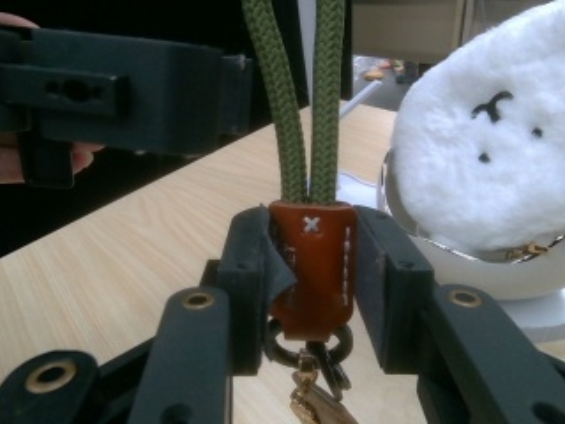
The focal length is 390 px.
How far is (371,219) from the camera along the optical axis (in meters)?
0.08

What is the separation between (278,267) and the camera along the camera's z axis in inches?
3.17

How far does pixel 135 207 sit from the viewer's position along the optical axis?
42.4 centimetres

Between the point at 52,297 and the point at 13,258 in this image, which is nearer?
the point at 52,297

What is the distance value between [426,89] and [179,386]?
0.793 feet

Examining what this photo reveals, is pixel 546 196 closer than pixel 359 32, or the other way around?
pixel 546 196

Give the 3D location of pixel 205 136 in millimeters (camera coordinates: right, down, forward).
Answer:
(-17, -17, 86)

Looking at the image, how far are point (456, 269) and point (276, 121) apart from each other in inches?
6.61

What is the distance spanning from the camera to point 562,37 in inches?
7.46

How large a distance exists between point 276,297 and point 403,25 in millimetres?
1817

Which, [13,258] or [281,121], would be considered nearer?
[281,121]

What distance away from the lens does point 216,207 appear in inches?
15.85

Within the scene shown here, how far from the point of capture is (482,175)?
20.7cm

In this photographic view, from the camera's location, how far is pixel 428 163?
0.23m

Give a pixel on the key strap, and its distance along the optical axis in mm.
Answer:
(285, 113), 81 mm

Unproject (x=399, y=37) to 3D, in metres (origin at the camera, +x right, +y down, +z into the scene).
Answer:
(0.510, -0.757, 1.672)

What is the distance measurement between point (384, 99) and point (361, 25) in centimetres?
59.9

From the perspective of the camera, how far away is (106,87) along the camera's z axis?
0.249 ft

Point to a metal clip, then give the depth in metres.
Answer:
(308,371), 0.097 metres
